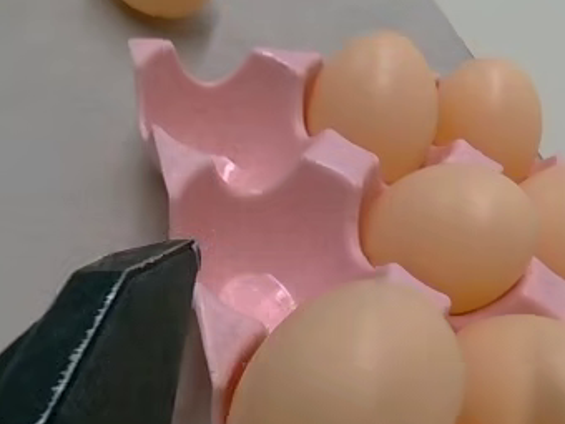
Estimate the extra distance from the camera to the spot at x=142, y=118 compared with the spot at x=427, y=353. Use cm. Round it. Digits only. 5
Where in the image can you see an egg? x=346, y=398
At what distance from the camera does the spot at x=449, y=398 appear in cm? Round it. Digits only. 12
